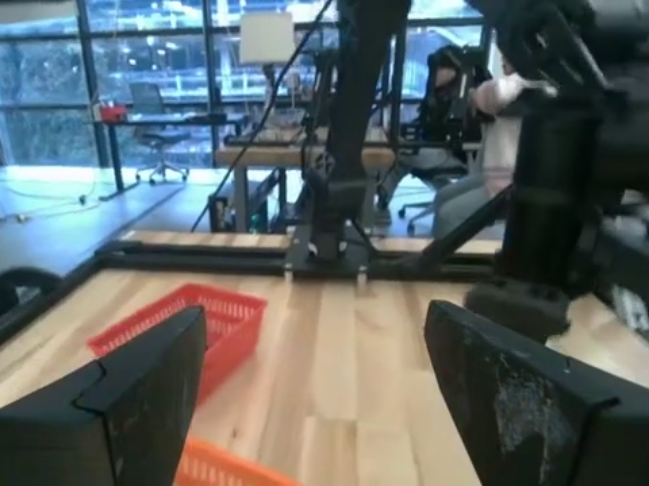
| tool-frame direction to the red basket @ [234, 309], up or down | down |
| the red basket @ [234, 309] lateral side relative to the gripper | left |
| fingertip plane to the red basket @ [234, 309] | 34 centimetres |
